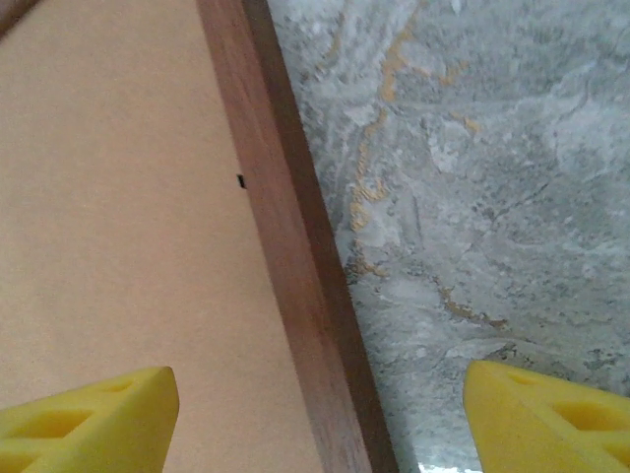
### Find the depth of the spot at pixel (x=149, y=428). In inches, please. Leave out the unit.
3.2

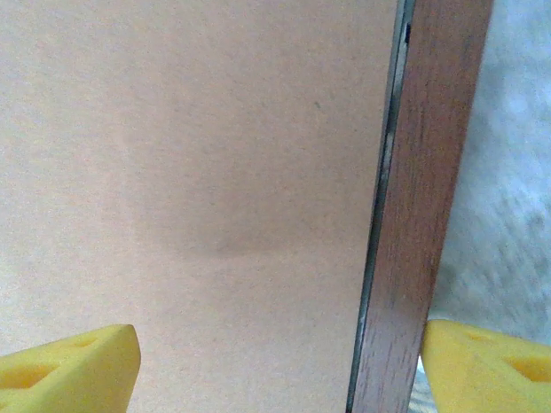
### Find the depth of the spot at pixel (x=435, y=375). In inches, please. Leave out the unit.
3.4

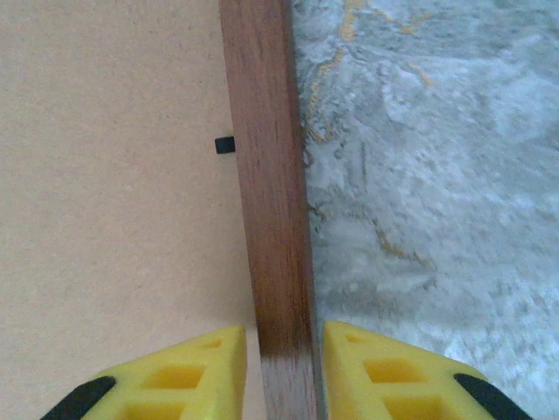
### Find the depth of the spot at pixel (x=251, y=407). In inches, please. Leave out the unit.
4.6

